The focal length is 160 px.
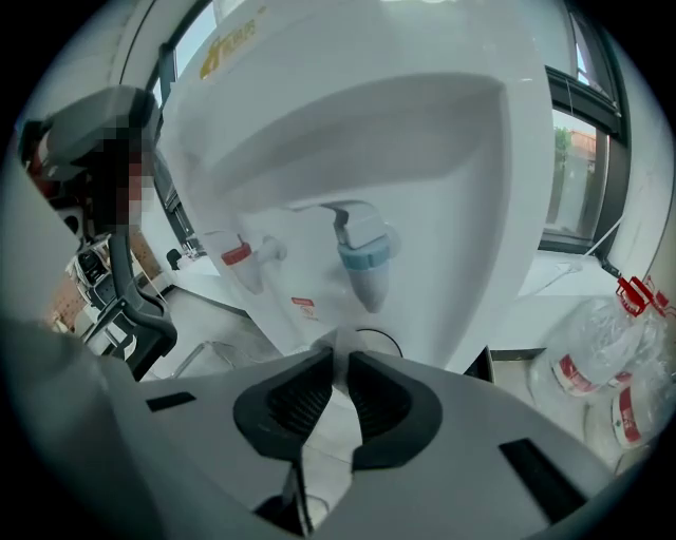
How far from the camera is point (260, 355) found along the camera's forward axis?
860mm

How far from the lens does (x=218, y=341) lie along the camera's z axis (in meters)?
0.946

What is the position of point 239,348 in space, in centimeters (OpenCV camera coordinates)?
(-68.5, 53.2, 90.9)

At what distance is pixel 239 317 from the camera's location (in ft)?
3.669

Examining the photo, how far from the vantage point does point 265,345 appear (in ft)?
3.011

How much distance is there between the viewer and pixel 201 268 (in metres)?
1.162

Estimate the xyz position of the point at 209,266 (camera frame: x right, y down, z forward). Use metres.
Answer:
(-1.104, -0.033, 1.125)

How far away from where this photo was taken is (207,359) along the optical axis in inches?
32.64

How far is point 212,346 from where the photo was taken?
905 mm

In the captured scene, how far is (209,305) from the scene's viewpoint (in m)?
1.296

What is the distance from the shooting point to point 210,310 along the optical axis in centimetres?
124.5
